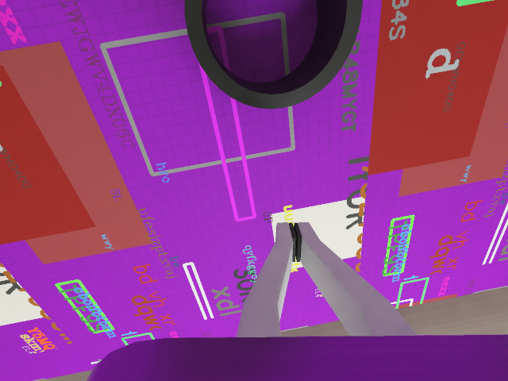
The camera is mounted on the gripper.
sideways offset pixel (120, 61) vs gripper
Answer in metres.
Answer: 0.113 m left or so.
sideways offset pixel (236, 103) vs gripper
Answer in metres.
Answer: 0.034 m left or so.
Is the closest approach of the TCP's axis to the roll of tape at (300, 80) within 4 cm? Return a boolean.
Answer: false
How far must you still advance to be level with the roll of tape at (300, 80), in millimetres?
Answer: About 55 mm along the axis.
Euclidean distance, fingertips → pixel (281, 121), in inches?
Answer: My estimate: 4.2 in.
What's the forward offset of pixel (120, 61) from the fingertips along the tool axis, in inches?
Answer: 2.9 in forward.
